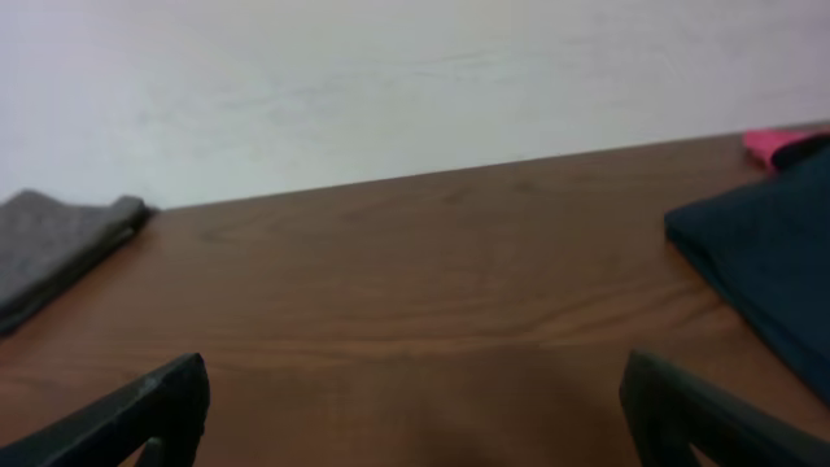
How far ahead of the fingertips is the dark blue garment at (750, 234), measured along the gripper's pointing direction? 23.3 centimeters
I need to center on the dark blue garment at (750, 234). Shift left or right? right
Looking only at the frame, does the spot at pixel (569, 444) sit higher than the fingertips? no
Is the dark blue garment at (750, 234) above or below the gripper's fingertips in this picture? above
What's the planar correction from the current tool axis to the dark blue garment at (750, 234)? right: 27.0 centimeters, down: 6.9 centimeters
